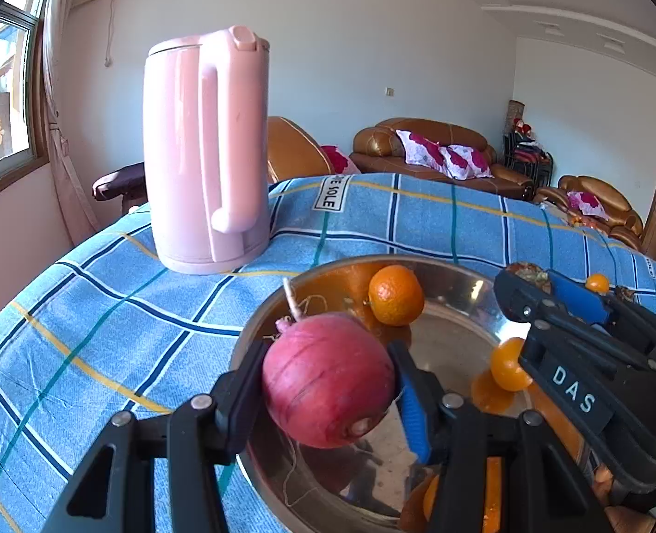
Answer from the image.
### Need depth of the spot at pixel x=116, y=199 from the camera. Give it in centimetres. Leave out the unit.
164.6

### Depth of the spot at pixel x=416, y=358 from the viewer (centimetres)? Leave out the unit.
18.8

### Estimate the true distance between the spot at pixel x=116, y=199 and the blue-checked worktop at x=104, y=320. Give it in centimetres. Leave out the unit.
209.7

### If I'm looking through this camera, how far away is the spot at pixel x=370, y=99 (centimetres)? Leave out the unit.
234.4

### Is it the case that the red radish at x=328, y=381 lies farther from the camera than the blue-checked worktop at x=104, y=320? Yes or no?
No

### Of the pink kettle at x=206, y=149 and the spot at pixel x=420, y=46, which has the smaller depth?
pink kettle at x=206, y=149

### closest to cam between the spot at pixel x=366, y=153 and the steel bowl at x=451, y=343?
steel bowl at x=451, y=343

